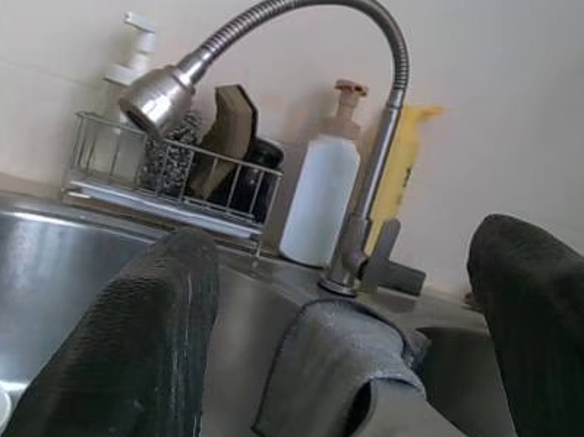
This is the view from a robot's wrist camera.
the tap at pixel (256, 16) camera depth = 0.423 metres
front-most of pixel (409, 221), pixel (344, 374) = Pixel (344, 374)
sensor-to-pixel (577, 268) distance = 0.075 metres
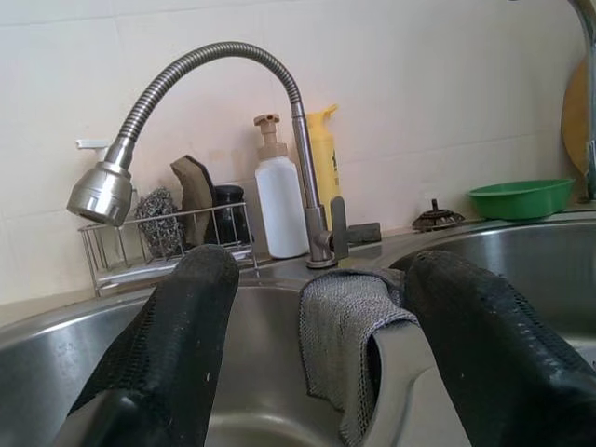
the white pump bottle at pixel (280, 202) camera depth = 0.498 metres
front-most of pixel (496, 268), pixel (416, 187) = Pixel (496, 268)
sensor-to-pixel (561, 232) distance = 0.483 metres
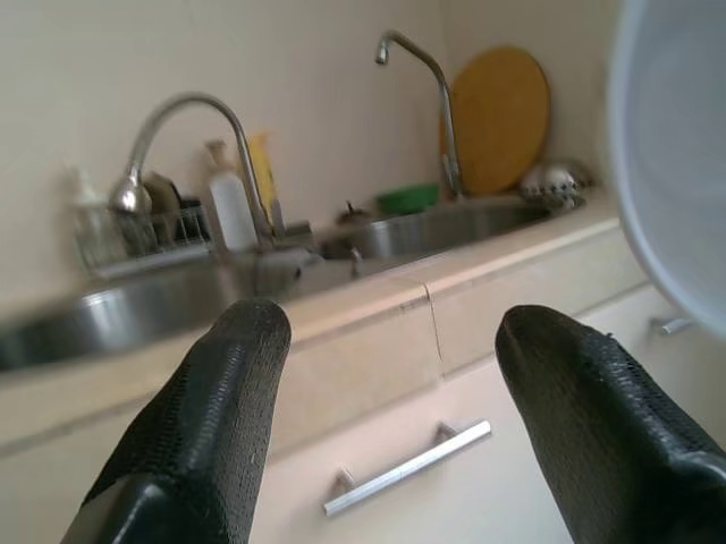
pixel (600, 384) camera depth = 0.067 metres
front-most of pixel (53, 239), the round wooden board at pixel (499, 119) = Pixel (53, 239)
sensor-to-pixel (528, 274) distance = 0.414 metres
